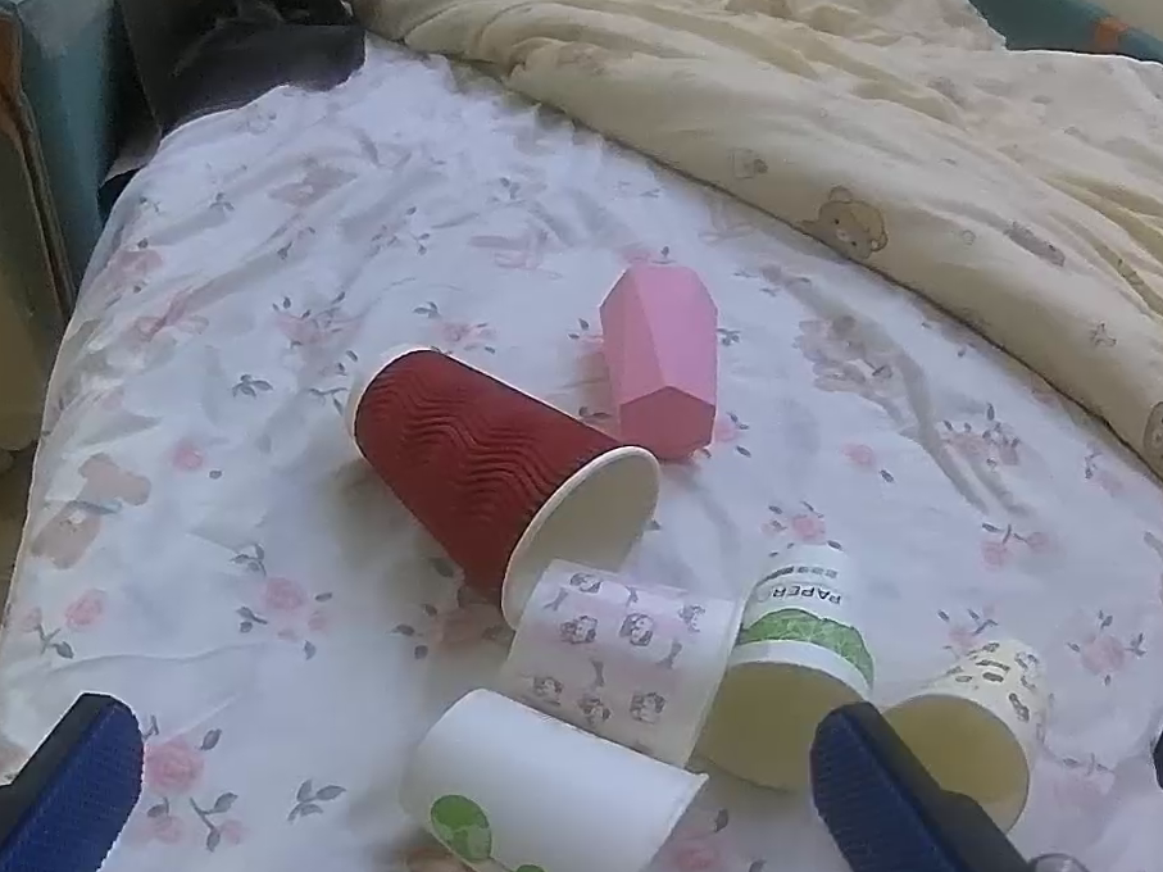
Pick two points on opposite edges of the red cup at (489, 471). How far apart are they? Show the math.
True size: about 7.1 cm
Edges: (423, 526), (561, 413)
Apparent size = sqrt((561 - 423)^2 + (526 - 413)^2) = 178 px
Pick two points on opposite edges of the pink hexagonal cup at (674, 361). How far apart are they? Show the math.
True size: about 5.7 cm
Edges: (607, 361), (717, 361)
Apparent size = 717 - 607 = 110 px
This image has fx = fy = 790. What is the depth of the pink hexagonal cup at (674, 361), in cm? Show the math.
Depth = focal length * true size / apparent size = 790 * 5.7 / 110 = 40.9 cm
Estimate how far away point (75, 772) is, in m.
0.087
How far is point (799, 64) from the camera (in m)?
0.684
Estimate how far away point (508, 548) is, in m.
0.278
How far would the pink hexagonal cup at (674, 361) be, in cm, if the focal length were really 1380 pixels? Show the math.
Depth = focal length * true size / apparent size = 1380 * 5.7 / 110 = 71.5 cm
